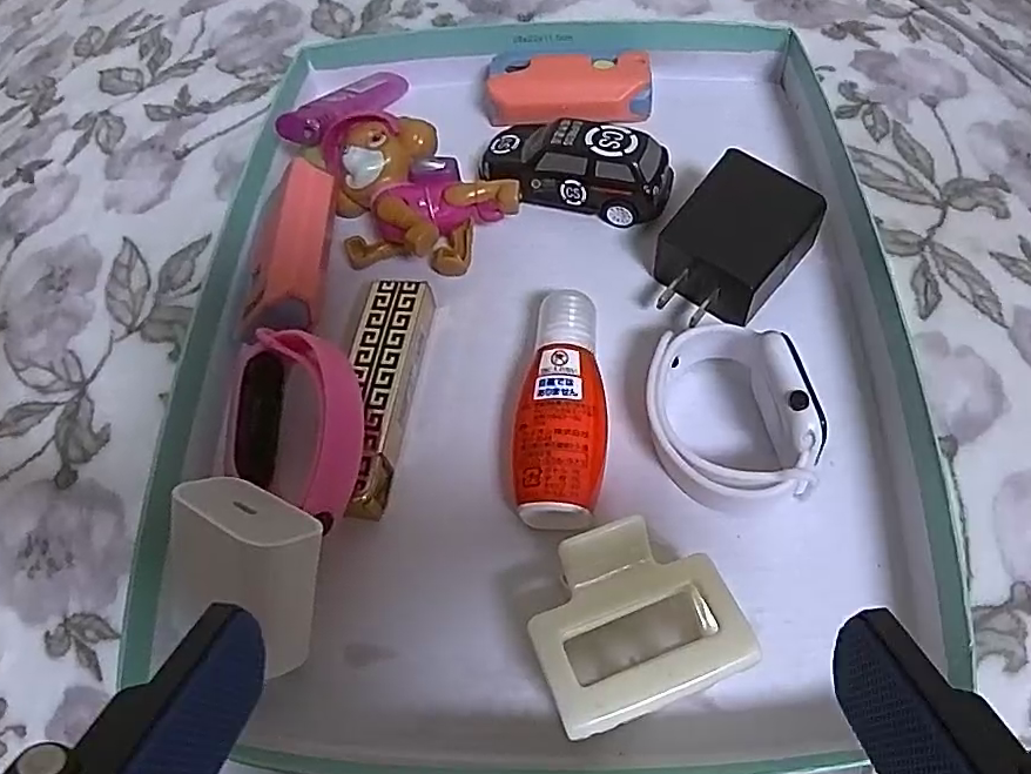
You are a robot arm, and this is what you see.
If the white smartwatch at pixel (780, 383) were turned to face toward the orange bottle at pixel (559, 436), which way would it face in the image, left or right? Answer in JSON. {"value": "left"}
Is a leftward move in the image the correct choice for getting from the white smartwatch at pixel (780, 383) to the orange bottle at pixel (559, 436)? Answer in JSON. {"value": "yes"}
